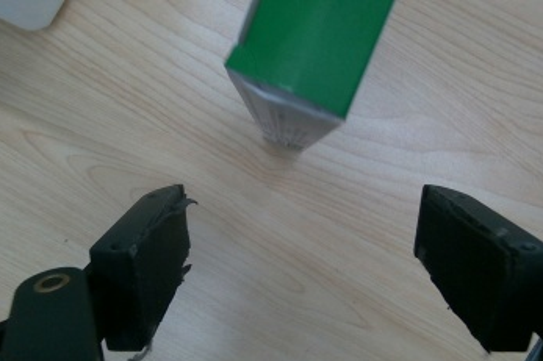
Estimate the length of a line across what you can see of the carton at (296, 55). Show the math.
True size ≈ 2.5 cm
Opposite edges: (240, 32), (359, 82)
Size in the image = √((359 - 240)² + (82 - 32)²) = 129 px
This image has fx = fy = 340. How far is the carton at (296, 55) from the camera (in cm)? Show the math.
Depth = focal length × true size / size in the image = 340 × 2.5 / 129 = 6.6 cm
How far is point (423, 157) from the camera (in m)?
0.210
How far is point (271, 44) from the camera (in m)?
0.066
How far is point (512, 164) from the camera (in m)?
0.210
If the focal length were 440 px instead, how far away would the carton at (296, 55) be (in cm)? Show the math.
Depth = focal length × true size / size in the image = 440 × 2.5 / 129 = 8.5 cm
